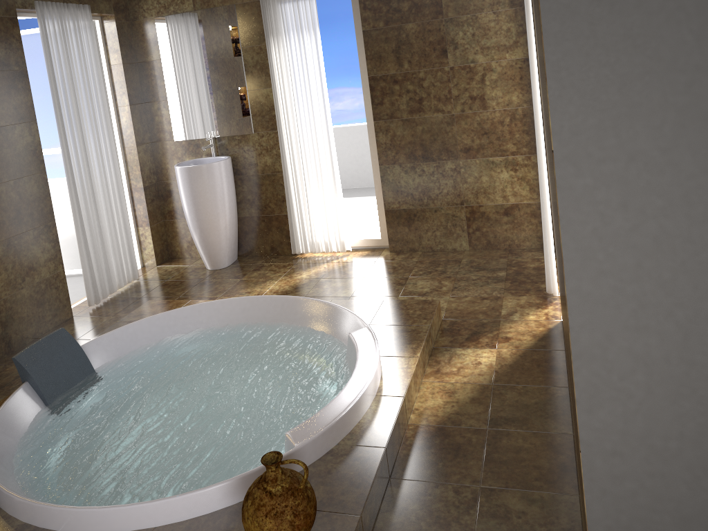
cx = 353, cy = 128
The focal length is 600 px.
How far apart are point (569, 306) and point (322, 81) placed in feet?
13.6

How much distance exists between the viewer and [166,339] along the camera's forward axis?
3489 mm

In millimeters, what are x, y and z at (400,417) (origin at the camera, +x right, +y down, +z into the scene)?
(191, 1189, 2450)

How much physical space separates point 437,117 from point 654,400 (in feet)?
12.9

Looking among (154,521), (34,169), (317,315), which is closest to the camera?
(154,521)

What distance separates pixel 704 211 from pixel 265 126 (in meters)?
4.49

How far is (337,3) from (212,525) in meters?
18.4

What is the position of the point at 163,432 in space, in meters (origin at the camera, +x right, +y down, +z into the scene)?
(-0.82, 1.31, 2.57)

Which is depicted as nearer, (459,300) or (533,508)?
(533,508)

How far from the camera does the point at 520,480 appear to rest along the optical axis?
2.14m

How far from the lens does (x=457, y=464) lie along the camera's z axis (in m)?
2.26

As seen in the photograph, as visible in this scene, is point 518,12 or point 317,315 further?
point 518,12

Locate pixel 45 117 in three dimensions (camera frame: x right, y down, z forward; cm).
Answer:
(-268, -9, 520)

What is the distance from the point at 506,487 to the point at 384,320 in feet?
4.14

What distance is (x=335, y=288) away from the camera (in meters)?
4.19

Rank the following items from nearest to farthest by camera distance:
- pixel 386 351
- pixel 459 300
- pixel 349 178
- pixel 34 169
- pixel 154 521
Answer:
pixel 154 521
pixel 386 351
pixel 459 300
pixel 34 169
pixel 349 178

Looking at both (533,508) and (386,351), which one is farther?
(386,351)

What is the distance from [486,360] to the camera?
298cm

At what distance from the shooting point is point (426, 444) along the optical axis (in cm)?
240

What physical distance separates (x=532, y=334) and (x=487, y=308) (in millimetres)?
415

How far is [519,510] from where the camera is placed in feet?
6.56

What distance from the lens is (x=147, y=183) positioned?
523cm

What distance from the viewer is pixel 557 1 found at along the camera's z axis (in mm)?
635
